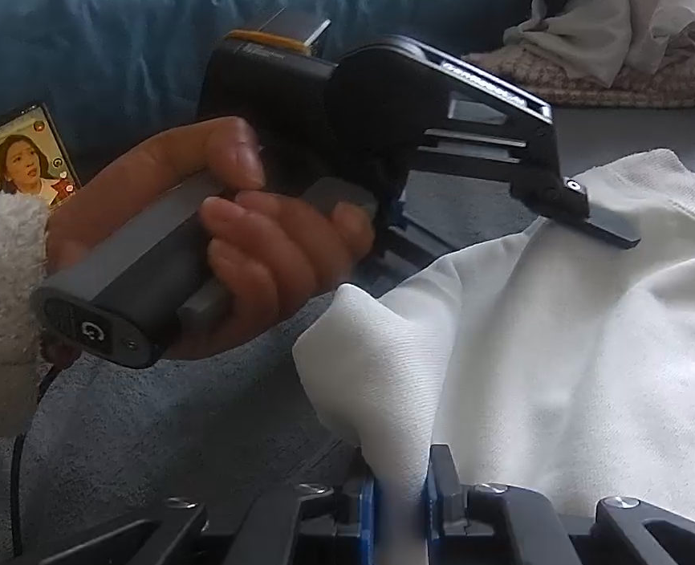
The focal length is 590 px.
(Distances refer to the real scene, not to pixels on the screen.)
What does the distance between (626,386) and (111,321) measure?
0.15 meters

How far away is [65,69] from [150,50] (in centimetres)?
7.9

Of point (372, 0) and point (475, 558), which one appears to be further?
point (372, 0)

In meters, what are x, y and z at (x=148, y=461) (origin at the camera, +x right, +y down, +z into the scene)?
(-0.085, 0.074, 0.234)

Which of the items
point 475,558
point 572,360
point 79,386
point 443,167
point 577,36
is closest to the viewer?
point 475,558

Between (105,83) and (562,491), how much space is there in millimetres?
478

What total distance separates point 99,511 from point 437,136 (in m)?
0.20

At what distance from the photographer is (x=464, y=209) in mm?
338

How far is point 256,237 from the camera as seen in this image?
187 millimetres

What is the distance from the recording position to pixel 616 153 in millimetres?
356

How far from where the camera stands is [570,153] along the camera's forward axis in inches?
14.62

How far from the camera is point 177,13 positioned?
19.43 inches

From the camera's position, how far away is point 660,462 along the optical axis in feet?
0.47

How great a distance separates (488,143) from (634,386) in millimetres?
107

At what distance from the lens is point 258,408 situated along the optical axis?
9.65 inches

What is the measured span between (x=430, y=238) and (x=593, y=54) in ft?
0.92

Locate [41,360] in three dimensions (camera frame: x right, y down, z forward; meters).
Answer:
(-0.117, 0.028, 0.206)

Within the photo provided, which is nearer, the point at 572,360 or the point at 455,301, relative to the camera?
the point at 572,360

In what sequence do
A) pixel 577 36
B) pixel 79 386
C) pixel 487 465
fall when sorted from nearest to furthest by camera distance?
pixel 487 465 < pixel 79 386 < pixel 577 36

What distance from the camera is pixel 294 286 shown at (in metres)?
0.20

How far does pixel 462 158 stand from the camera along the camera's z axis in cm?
22.4

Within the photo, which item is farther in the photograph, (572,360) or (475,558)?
(572,360)

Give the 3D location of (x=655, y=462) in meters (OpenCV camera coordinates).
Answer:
(0.085, 0.049, 0.145)
